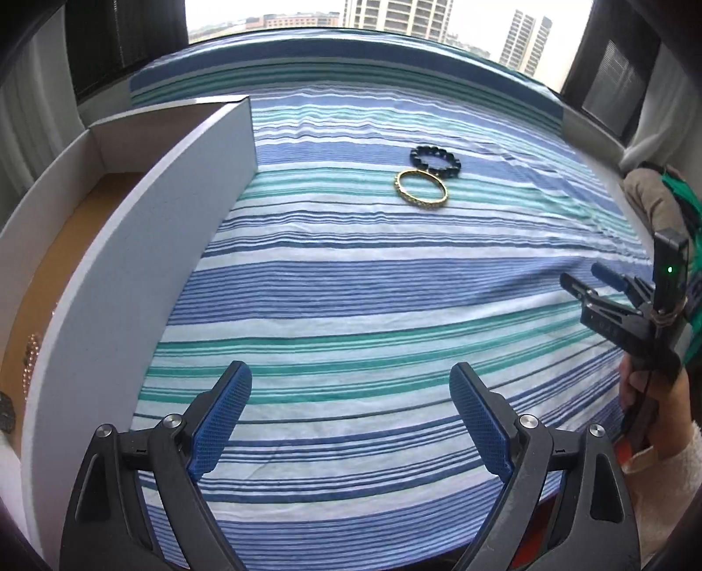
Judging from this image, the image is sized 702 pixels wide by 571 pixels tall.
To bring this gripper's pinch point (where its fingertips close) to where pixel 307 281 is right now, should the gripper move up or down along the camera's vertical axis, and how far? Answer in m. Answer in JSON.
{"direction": "up", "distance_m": 0.042}

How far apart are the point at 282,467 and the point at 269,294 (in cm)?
12.7

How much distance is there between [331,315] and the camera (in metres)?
0.201

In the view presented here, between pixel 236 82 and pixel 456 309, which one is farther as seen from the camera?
pixel 236 82

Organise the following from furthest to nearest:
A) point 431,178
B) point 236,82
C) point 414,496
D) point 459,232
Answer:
point 236,82 → point 431,178 → point 459,232 → point 414,496

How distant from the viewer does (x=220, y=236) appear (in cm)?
23.2

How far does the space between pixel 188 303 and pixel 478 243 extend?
10.99 inches

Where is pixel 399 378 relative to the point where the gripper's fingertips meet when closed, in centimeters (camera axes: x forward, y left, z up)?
(5.1, -3.6, -2.7)

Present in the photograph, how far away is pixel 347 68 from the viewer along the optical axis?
1.503 ft

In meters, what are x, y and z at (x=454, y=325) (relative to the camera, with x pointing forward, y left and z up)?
(0.206, -0.085, -0.028)

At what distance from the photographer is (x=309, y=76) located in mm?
460

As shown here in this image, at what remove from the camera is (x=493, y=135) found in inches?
16.90

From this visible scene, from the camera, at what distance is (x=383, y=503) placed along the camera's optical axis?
0.439 ft

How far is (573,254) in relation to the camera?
273 mm

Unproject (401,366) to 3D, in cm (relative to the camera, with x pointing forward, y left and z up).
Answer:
(18.6, -3.7, -5.4)

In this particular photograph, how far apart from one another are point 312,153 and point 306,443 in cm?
31.3

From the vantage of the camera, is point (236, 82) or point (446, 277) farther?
point (236, 82)

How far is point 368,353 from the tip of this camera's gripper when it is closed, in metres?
0.061

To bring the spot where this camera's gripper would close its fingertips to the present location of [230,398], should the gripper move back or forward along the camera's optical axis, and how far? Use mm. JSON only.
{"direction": "back", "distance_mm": 44}

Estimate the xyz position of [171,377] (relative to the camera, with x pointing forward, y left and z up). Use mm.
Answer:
(162, 131, -64)

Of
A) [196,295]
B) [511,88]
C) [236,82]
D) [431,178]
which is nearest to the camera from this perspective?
[196,295]

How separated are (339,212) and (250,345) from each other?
0.149m

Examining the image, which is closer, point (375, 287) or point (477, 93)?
point (375, 287)

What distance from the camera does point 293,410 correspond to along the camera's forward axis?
6.41 inches

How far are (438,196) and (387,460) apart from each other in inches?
10.64

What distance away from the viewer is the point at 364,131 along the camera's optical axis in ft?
1.162

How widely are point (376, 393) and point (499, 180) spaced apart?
0.346 metres
